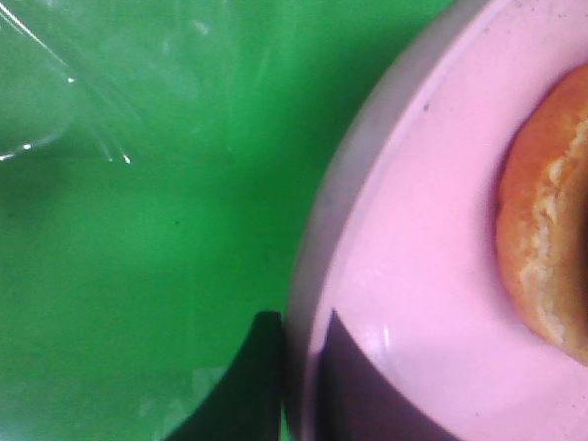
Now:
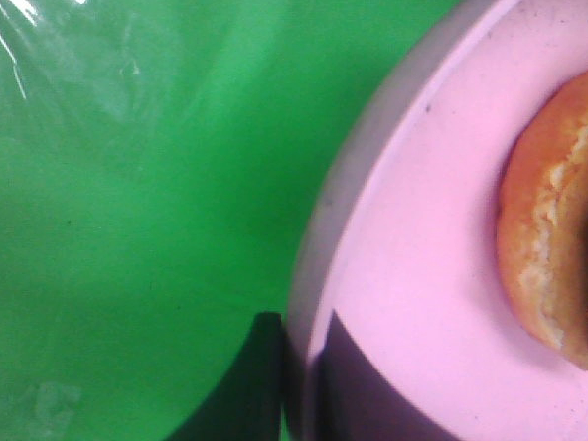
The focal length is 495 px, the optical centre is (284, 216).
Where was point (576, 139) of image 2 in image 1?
moved
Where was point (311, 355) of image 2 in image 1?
moved
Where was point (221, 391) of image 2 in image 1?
on the gripper
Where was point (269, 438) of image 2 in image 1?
on the gripper
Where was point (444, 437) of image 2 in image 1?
on the gripper
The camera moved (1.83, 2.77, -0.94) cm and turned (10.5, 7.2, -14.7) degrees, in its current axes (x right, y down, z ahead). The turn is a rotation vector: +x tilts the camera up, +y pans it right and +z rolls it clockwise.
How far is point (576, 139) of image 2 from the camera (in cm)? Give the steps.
In image 1: it moved, so can't triangulate
Depth by eye ≈ 13.4 cm
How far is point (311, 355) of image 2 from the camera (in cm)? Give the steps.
In image 1: it moved, so can't triangulate
Depth by eye ≈ 9.8 cm
